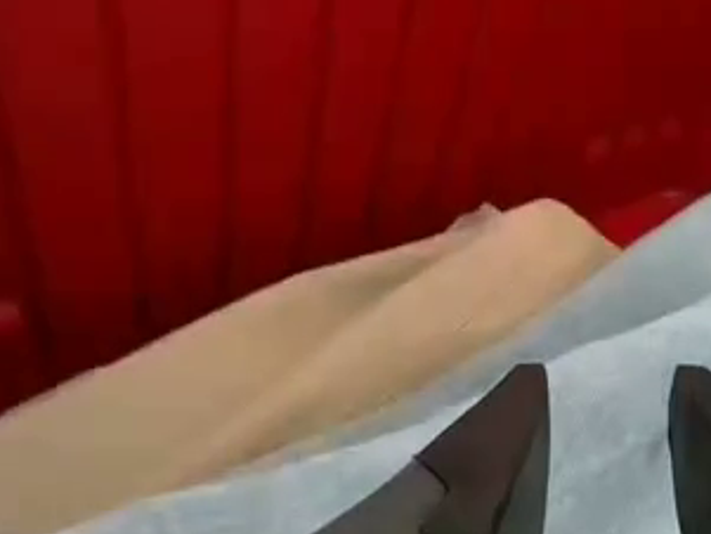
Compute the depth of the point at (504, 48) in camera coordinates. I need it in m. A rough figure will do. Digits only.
0.32
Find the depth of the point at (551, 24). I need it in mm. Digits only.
320
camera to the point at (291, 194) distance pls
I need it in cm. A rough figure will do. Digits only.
31
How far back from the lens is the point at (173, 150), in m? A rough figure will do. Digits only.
0.27
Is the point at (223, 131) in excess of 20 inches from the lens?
No
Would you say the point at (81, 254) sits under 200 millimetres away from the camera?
No
